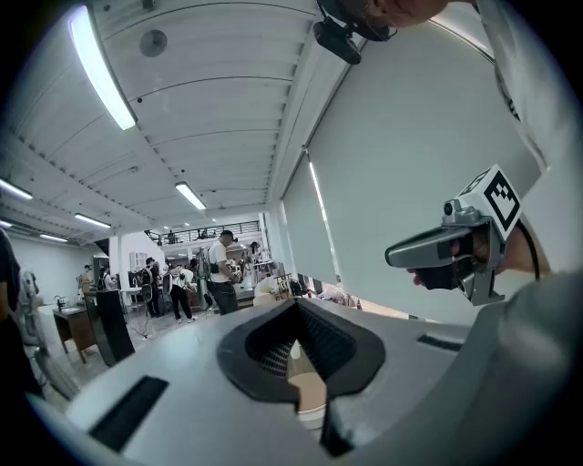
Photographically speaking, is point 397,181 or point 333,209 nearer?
point 397,181

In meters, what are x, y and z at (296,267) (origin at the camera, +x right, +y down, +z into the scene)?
(0.077, 0.822, 3.015)

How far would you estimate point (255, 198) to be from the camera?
3908 millimetres

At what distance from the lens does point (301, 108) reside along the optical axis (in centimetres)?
126.2

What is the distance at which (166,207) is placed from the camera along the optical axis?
290.0 cm

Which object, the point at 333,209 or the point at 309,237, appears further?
the point at 309,237

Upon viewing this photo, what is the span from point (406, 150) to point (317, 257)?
165.0 cm

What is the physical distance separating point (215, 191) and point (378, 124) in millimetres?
3310

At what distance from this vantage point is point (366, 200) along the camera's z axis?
101.1 cm

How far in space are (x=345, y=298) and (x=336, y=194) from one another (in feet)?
3.56

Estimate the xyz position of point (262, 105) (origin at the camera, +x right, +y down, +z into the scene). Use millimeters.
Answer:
(-354, -1473, 1262)

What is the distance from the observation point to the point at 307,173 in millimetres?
1897

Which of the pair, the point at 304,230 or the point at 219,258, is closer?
the point at 219,258

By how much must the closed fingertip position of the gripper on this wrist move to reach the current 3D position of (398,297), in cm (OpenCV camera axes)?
(75.7, 43.2, 68.8)

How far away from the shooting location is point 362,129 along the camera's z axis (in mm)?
883

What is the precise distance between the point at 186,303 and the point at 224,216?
2616 millimetres

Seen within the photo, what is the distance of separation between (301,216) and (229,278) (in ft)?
4.94

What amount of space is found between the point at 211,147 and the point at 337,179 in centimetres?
184.8

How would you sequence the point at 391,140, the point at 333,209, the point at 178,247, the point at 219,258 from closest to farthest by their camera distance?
the point at 391,140 < the point at 333,209 < the point at 219,258 < the point at 178,247

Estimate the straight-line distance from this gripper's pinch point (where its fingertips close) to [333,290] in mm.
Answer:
1637

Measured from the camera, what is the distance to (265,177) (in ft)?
9.54

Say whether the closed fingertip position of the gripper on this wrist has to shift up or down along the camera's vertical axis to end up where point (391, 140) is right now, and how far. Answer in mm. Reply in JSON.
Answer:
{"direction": "up", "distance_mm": 643}

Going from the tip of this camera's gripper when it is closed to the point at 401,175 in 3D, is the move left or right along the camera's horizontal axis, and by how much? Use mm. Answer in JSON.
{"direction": "right", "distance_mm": 669}

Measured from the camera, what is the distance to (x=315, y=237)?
6.443ft

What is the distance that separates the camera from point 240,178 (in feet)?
8.87

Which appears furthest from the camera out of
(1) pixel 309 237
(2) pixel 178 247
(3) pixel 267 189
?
(2) pixel 178 247

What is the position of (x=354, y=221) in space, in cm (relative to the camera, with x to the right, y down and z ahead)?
(55.7, -8.0, 118.0)
